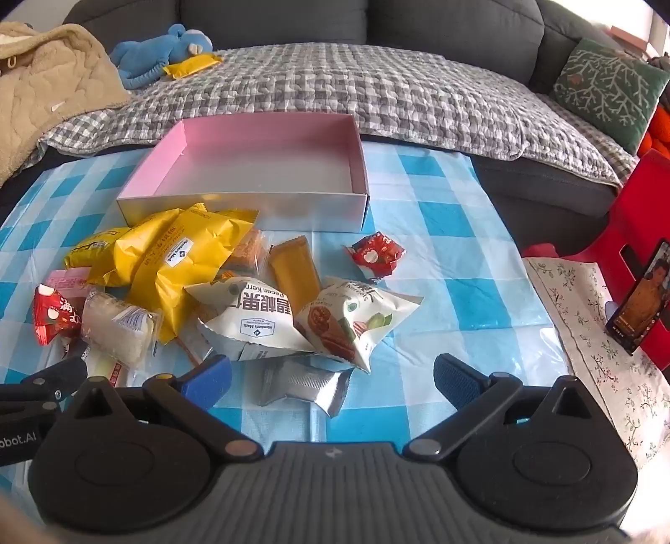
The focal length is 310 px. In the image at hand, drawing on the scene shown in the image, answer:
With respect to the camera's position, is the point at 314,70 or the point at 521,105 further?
the point at 521,105

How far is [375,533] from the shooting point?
1.38 inches

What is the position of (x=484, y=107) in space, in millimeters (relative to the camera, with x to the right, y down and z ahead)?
(258, -301, 421)

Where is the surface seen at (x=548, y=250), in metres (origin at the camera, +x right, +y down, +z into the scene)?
(0.322, -0.052, 0.382)

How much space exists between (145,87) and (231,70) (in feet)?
0.854

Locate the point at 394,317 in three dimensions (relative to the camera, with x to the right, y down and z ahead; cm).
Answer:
(4.1, 2.2, 20.2)

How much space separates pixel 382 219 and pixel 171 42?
724 millimetres

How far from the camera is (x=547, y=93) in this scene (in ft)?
2.318

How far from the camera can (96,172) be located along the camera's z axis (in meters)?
0.370

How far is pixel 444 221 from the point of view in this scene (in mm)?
319

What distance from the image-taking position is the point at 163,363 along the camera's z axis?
0.204 m

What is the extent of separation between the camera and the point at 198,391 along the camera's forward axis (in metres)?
0.097

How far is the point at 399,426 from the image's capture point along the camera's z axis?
18.9 centimetres

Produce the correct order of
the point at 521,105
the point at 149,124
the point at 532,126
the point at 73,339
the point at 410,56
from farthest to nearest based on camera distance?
the point at 410,56 → the point at 521,105 → the point at 532,126 → the point at 149,124 → the point at 73,339

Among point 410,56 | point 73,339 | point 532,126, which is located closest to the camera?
point 73,339

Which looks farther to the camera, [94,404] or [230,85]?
[230,85]

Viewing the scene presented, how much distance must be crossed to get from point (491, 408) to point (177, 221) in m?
0.229

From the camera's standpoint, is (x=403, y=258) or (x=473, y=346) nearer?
(x=473, y=346)

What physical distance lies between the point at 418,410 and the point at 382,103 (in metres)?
0.413

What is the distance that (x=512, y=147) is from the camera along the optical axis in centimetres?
42.2

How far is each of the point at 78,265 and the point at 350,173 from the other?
32.3cm

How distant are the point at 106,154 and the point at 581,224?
989 millimetres

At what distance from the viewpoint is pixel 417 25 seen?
2.083 ft
